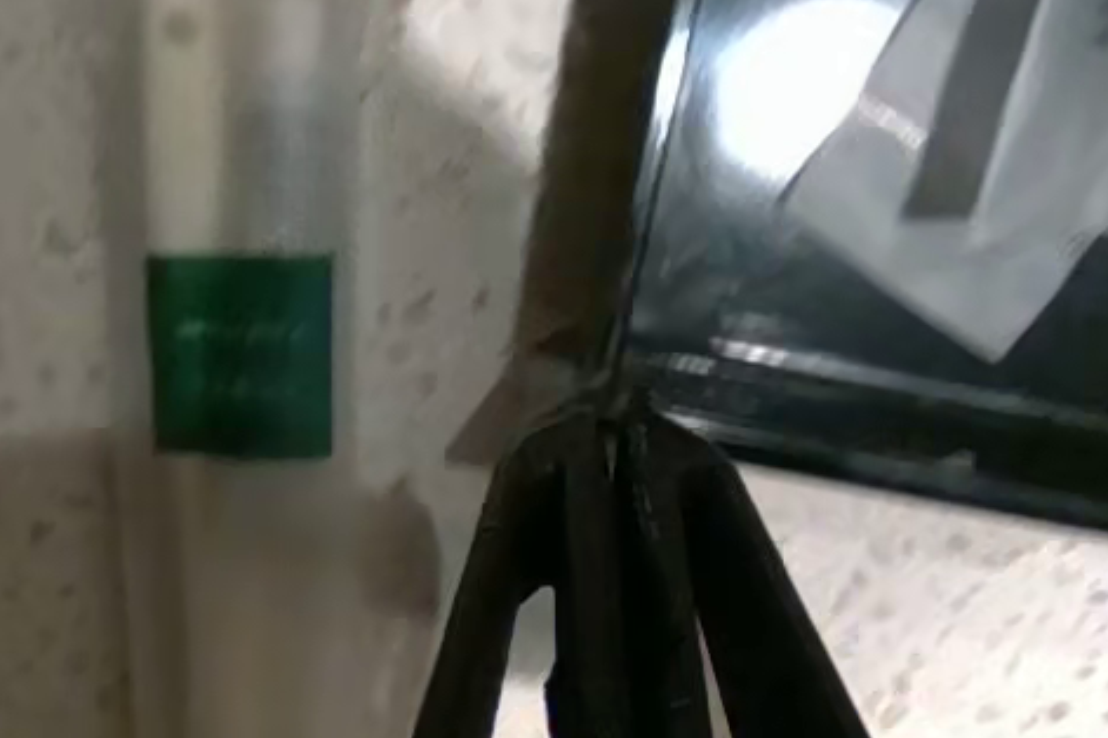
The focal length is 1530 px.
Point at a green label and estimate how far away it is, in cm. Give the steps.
Location: (236, 306)
Edge pixels: (239, 255), (239, 457)
Apparent size = 457 − 255 = 202 px
Physical size ≈ 2.8 cm
Distance = focal length × physical size ÷ apparent size = 1530 × 2.8 ÷ 202 = 21.2 cm
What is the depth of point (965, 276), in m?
0.213
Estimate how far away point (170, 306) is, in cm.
21.4
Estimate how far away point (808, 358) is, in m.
0.218
